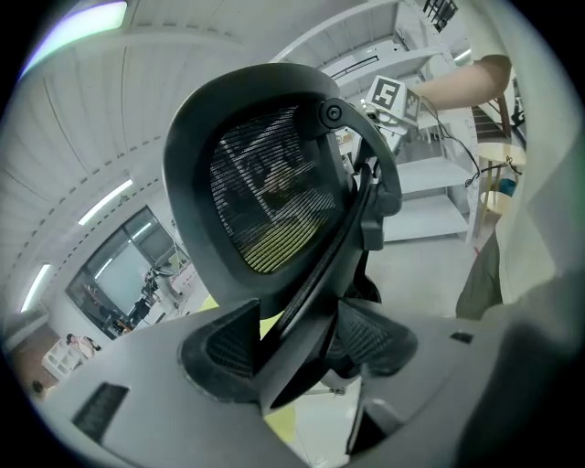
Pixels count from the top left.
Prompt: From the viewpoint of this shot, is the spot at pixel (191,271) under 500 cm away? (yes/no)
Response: Yes.

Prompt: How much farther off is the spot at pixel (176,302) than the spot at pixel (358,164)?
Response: 238.1 cm.

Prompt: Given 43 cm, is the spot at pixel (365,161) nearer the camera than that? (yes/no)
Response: Yes.

